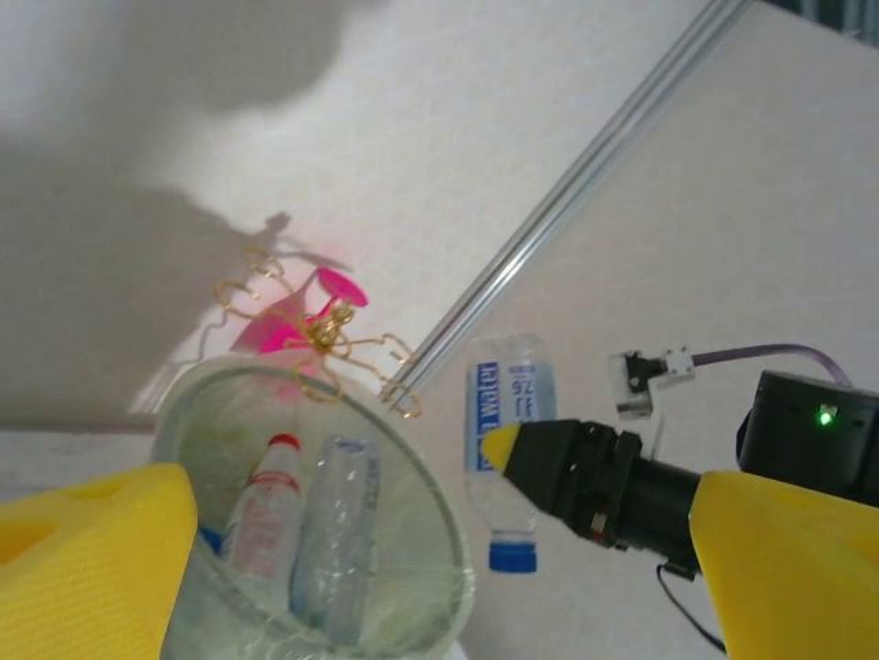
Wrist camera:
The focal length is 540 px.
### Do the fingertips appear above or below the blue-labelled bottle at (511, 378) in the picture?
Below.

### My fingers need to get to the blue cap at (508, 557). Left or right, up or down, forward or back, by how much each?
4.3 cm to the right / 23.0 cm down / 16.3 cm forward.

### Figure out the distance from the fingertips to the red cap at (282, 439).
42.9 cm.

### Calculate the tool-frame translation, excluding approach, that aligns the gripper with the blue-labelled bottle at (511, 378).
4.7 cm to the right / 14.8 cm down.

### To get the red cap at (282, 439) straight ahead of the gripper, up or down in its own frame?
Down.

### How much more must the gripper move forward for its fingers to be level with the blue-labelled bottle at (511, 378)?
24.8 cm.

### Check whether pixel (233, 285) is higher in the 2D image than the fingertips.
Yes.

